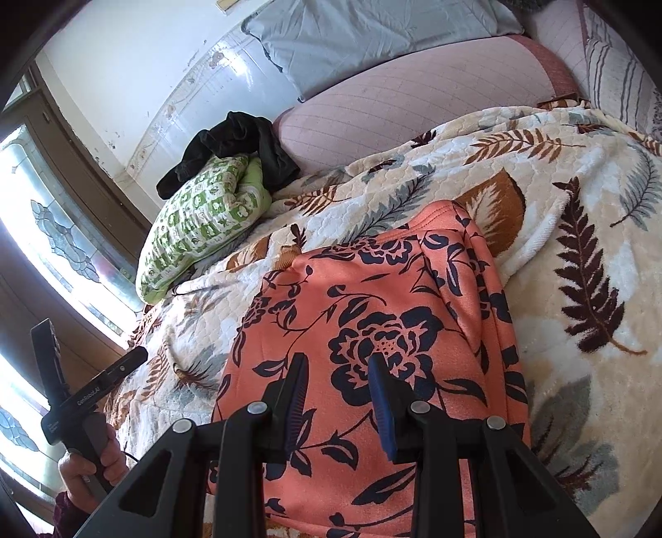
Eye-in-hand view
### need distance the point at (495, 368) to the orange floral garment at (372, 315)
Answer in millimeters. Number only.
90

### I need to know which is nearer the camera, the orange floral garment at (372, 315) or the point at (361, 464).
point at (361, 464)

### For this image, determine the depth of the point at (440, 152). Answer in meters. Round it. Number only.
0.35

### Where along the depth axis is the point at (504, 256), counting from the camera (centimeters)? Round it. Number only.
19

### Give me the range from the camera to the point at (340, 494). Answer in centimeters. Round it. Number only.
10

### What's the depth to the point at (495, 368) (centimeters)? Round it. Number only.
12

